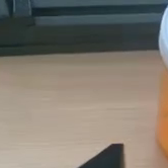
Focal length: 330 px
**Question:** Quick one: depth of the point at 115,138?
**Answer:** 14.9 centimetres.

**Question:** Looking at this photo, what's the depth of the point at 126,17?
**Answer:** 16.3 centimetres.

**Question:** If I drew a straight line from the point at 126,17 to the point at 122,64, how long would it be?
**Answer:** 2.4 centimetres.

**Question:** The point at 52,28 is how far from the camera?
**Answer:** 16.6 centimetres.

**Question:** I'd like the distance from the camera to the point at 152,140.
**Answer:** 14.6 centimetres.

